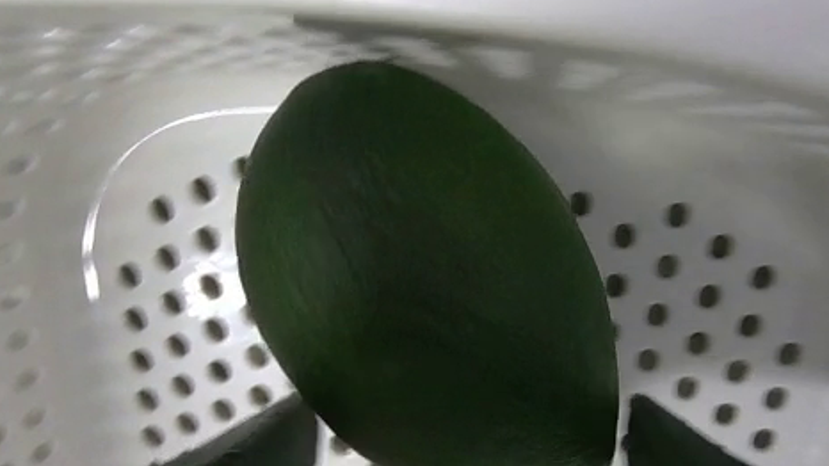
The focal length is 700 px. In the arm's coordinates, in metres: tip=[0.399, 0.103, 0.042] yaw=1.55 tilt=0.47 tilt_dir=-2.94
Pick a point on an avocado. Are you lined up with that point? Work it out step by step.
Avocado: at (420, 278)
Going straight down, the gripper lands at: (467, 410)
Error right in the image ≈ -0.002 m
Error up in the image ≈ 0.041 m
Image right, in the arm's axes = (cos(yaw), sin(yaw)) = (cos(1.55), sin(1.55)) = (0.021, 1.000)
Image up, in the arm's axes = (-sin(yaw), cos(yaw)) = (-1.000, 0.021)
Move = error right × image right + error up × image up = -0.002 × (0.021, 1.000) + 0.041 × (-1.000, 0.021) = (-0.041, -0.001) m
Goal = tip + move = (0.399, 0.103) + (-0.041, -0.001) = (0.358, 0.102) m
Length of the move = √((-0.041)² + (-0.001)²) = 0.041 m
Lined up (within 0.02 m)? 0.041 ≥ 0.02, so no
